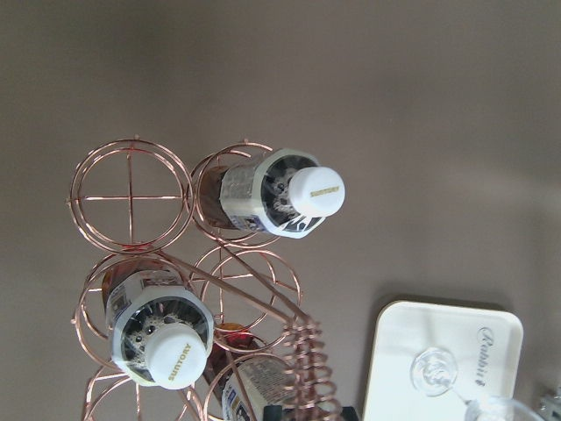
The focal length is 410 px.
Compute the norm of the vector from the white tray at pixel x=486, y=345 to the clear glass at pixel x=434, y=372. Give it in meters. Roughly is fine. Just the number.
0.09
